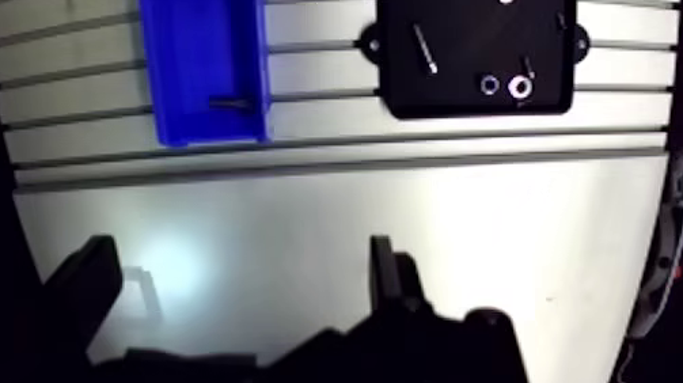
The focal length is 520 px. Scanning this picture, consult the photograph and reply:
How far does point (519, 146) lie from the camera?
0.55m

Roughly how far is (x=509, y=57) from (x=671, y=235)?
13.02 inches

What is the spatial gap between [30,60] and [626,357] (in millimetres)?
2272

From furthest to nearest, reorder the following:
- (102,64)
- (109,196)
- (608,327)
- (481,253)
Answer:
(608,327), (481,253), (109,196), (102,64)

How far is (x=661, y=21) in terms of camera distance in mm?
487

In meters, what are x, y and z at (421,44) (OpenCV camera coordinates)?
(0.078, -0.142, 0.486)

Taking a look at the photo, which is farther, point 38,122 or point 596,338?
point 596,338

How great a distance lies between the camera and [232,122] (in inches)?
19.72

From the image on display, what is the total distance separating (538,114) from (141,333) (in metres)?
0.54

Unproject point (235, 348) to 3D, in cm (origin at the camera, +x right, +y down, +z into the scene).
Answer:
(-13.4, 20.0, 63.3)

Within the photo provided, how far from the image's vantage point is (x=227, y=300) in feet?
1.98

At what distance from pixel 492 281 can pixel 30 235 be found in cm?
57.1

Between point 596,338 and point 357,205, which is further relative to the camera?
point 596,338

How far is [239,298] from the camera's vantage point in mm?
600

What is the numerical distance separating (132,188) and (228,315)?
0.19 m

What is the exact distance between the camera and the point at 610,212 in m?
0.57

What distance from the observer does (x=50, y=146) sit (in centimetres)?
52.5

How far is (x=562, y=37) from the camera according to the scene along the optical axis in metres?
0.49

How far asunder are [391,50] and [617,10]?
0.26m

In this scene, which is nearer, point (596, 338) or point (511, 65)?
point (511, 65)

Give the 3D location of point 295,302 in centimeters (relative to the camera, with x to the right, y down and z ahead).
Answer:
(-5.4, 13.1, 60.5)

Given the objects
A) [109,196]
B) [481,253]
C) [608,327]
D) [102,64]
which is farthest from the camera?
[608,327]

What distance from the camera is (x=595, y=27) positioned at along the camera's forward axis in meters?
0.49
